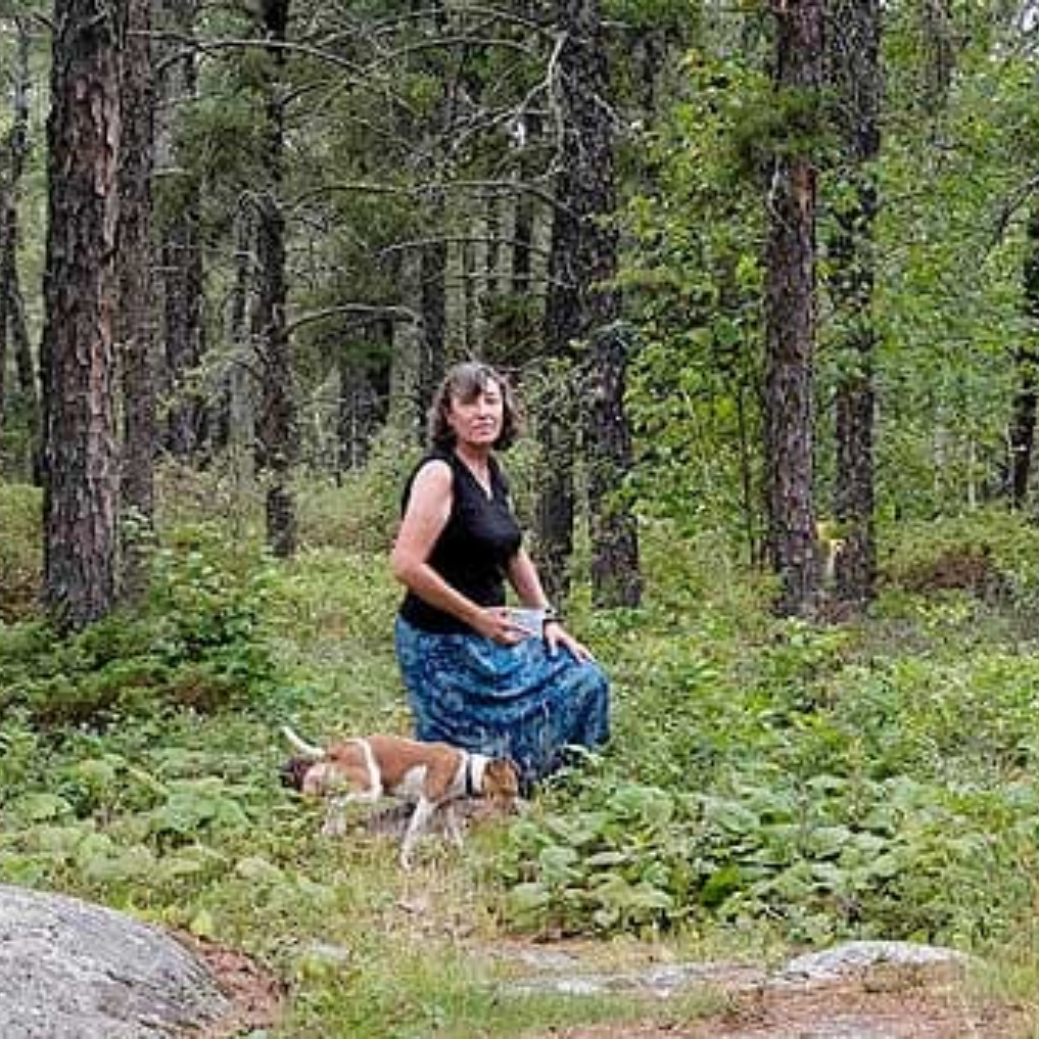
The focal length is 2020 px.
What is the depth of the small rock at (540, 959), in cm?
596.9
